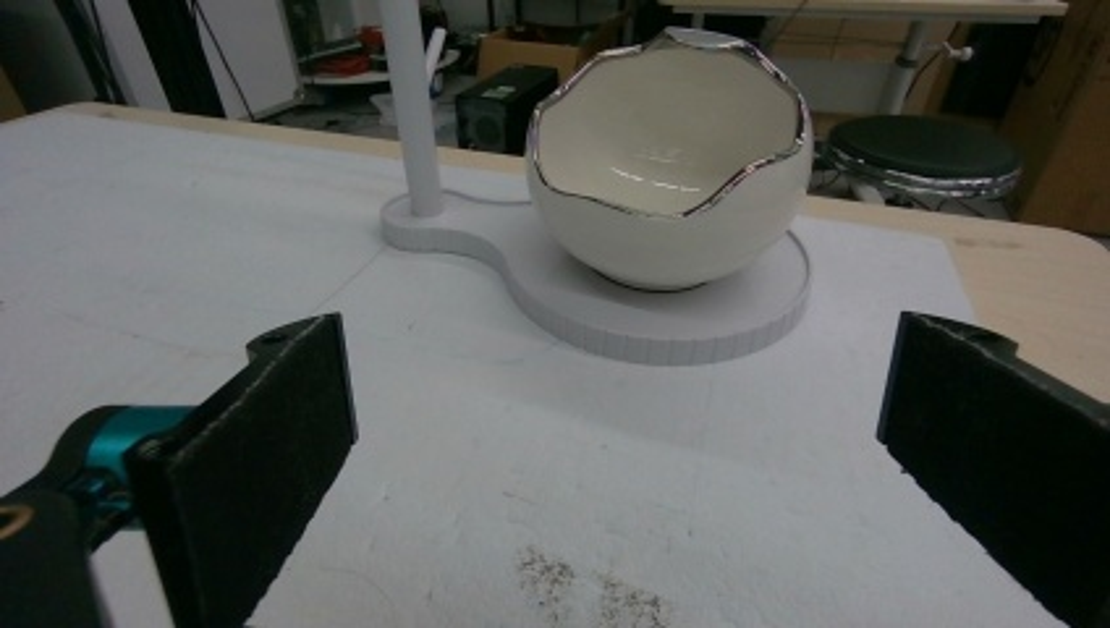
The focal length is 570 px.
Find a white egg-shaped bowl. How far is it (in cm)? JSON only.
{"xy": [668, 155], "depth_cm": 31.5}
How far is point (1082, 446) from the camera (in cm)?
6.1
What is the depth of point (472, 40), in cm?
268.1
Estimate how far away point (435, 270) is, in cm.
32.6
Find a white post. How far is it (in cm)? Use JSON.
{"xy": [414, 150], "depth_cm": 32.8}
